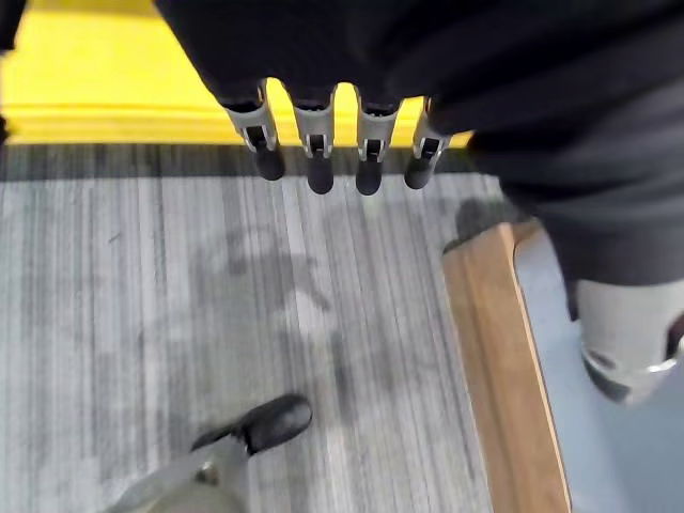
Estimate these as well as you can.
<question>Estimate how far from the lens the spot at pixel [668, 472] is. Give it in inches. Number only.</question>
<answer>12.3</answer>
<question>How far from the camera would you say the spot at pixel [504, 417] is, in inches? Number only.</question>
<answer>21.0</answer>
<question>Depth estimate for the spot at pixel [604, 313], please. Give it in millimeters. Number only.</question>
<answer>90</answer>
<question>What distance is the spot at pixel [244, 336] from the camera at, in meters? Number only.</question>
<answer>0.561</answer>
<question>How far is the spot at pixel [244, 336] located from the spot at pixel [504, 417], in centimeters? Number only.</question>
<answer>44.2</answer>
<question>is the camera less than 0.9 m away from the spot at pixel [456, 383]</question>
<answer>yes</answer>
